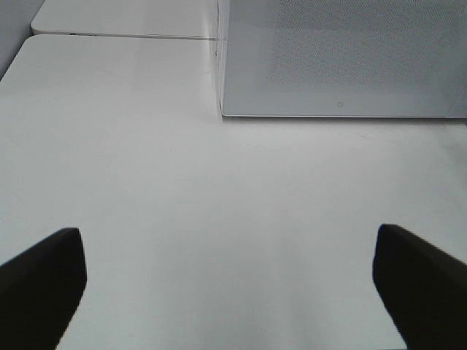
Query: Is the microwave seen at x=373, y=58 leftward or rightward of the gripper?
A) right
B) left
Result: A
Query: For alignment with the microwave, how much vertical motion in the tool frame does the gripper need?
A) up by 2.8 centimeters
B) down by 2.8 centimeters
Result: A
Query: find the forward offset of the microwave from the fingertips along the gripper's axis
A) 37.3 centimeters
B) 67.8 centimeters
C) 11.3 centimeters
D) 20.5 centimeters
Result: A
